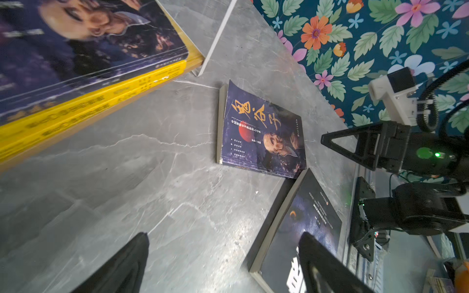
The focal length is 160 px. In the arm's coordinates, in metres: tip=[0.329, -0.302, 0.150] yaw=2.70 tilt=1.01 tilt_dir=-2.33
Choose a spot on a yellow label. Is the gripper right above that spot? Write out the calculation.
Yellow label: at (49, 124)
Where the gripper would land: (173, 240)
Gap right in the picture ≈ -0.128 m
Gap up in the picture ≈ 0.084 m
Picture right, in the arm's axes = (cos(yaw), sin(yaw)) = (cos(2.70), sin(2.70)) = (-0.904, 0.427)
Picture up, in the arm's axes = (-sin(yaw), cos(yaw)) = (-0.427, -0.904)
Move = gap right × picture right + gap up × picture up = -0.128 × (-0.904, 0.427) + 0.084 × (-0.427, -0.904) = (0.080, -0.131) m
Goal = tip + move = (0.329, -0.302) + (0.080, -0.131) = (0.409, -0.433) m
Distance to move = √(0.080² + (-0.131)²) = 0.153 m
Lined up (within 0.02 m)? 0.153 ≥ 0.02, so no
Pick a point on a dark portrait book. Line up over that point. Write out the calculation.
Dark portrait book: at (261, 141)
Where the gripper would land: (173, 240)
Gap right in the picture ≈ 0.139 m
Gap up in the picture ≈ 0.157 m
Picture right, in the arm's axes = (cos(yaw), sin(yaw)) = (cos(2.70), sin(2.70)) = (-0.904, 0.427)
Picture up, in the arm's axes = (-sin(yaw), cos(yaw)) = (-0.427, -0.904)
Move = gap right × picture right + gap up × picture up = 0.139 × (-0.904, 0.427) + 0.157 × (-0.427, -0.904) = (-0.193, -0.083) m
Goal = tip + move = (0.329, -0.302) + (-0.193, -0.083) = (0.136, -0.385) m
Distance to move = √((-0.193)² + (-0.083)²) = 0.210 m
Lined up to begin with (within 0.02 m)? 0.210 ≥ 0.02, so no
